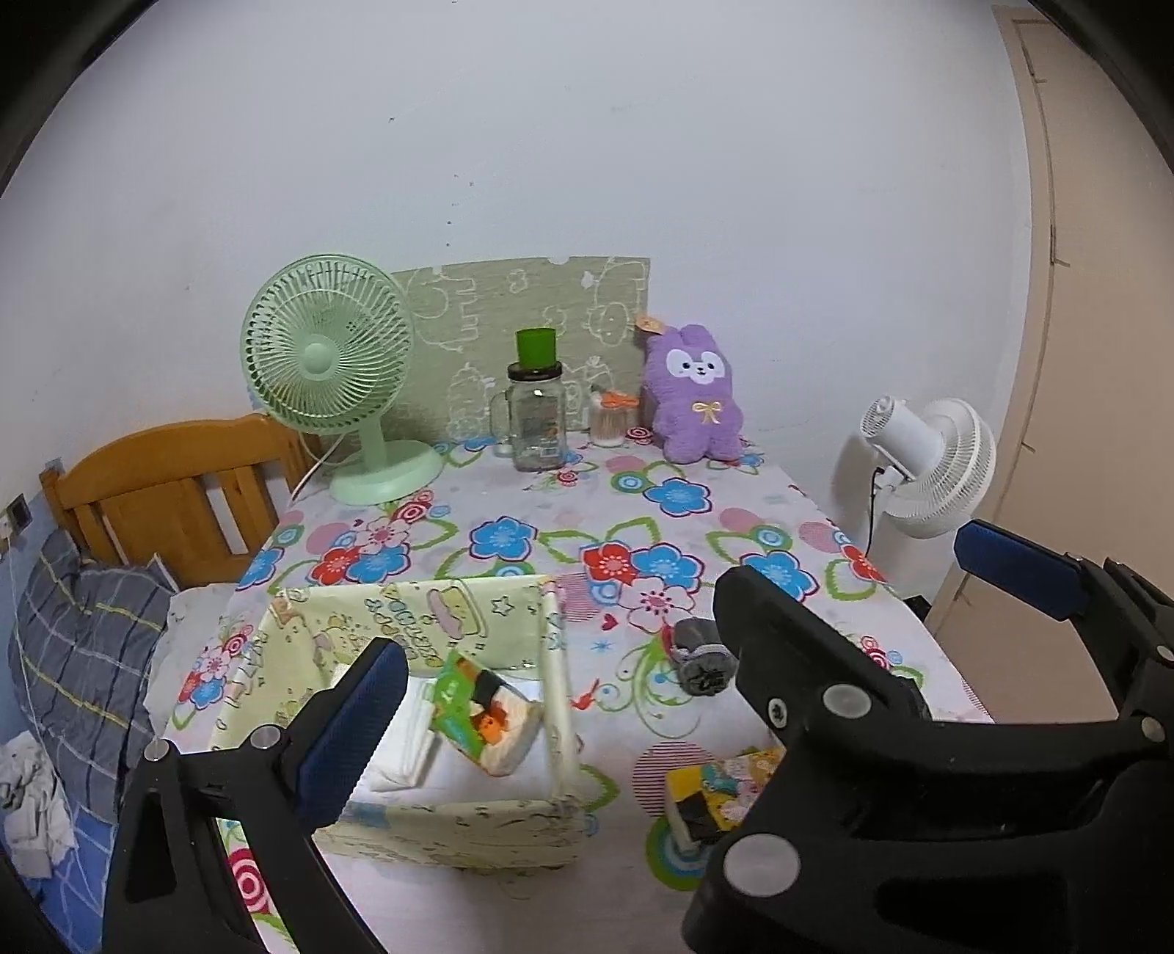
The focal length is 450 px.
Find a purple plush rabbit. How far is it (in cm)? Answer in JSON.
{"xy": [698, 396], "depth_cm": 61.1}
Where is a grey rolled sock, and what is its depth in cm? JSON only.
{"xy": [705, 665], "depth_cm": 29.5}
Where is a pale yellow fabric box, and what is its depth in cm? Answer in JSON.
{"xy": [412, 610], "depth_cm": 27.3}
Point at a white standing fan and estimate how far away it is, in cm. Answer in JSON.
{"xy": [932, 470], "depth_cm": 64.9}
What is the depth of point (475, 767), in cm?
24.9
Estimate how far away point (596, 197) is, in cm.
54.9
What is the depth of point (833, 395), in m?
0.78
